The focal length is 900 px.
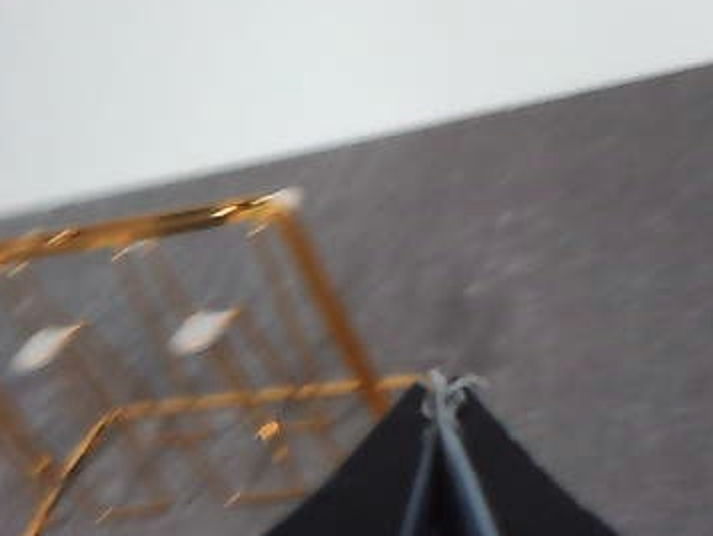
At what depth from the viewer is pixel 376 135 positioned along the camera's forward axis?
0.850 m

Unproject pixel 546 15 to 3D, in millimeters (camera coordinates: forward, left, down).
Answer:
(755, -163, -218)

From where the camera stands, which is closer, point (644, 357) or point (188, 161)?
point (644, 357)

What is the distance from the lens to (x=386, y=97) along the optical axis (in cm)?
83.3

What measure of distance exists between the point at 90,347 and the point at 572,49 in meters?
0.464

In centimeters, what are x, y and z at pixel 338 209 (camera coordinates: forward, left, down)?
(75.0, 1.5, -4.9)

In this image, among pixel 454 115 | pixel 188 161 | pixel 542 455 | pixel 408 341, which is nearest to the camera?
pixel 542 455

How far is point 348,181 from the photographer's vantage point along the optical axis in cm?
78.7

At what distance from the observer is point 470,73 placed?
2.625 feet

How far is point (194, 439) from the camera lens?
56.9 cm

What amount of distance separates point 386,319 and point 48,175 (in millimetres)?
507

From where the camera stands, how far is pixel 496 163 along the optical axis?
0.721 metres

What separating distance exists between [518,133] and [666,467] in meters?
0.393

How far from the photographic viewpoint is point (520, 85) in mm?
797

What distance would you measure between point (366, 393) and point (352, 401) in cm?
8.8

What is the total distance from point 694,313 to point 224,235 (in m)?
0.421

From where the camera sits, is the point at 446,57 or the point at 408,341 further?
the point at 446,57

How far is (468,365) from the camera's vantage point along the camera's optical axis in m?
0.532

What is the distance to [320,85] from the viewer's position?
2.754 ft

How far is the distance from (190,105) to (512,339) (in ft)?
1.540

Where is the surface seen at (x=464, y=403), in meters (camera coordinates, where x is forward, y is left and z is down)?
(0.124, -0.015, 0.019)

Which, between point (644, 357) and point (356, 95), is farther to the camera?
point (356, 95)

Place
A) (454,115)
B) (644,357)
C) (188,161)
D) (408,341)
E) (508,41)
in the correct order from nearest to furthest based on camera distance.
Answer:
(644,357)
(408,341)
(508,41)
(454,115)
(188,161)
